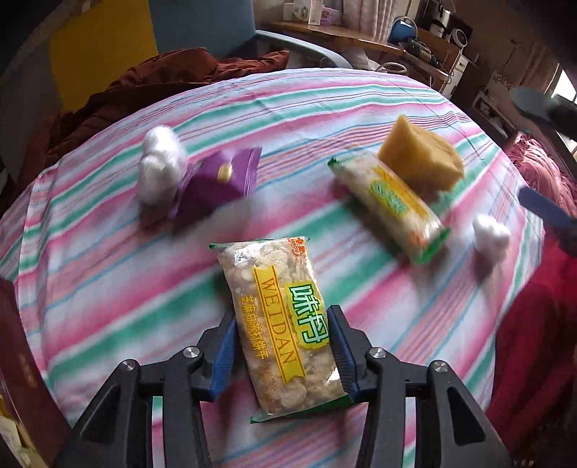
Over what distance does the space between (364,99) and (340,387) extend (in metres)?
0.35

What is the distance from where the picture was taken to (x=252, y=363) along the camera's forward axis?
0.10 meters

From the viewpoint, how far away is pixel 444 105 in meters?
0.34

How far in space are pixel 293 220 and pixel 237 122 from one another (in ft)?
0.46

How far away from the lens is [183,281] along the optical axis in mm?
132

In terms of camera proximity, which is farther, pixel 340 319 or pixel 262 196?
pixel 262 196

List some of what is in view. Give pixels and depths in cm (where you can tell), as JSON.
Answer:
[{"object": "clear green-edged cracker packet", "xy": [283, 324]}, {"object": "striped bedspread", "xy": [361, 101], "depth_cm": 25.8}]

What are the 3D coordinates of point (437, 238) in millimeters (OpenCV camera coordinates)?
(121, -10, 143)

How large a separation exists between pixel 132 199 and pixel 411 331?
0.786 feet

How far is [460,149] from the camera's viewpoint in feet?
0.81

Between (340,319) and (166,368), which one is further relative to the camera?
(340,319)

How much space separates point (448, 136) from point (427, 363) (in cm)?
35.3

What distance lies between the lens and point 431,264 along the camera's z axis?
0.489 feet

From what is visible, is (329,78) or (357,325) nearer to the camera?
(357,325)

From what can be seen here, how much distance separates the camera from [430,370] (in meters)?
0.06

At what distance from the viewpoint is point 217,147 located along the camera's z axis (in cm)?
18.8

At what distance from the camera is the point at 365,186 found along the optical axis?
15.6 centimetres

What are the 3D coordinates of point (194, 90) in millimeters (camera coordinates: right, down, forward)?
(-133, -240, 247)
